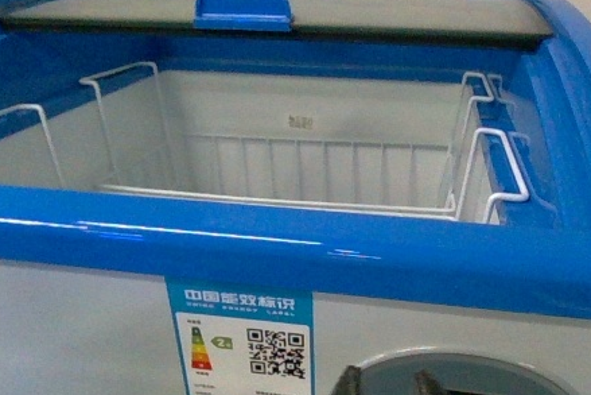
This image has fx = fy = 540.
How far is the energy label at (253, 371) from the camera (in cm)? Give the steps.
Physical size ≈ 6.9 cm
Endpoints: (183, 371), (313, 371)
Size in pixels = 313 − 183 = 130 px
Depth = focal length × physical size ÷ size in pixels = 540 × 6.9 ÷ 130 = 28.7 cm
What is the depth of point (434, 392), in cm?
8.6
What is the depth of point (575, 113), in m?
0.33
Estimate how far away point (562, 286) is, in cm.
21.1
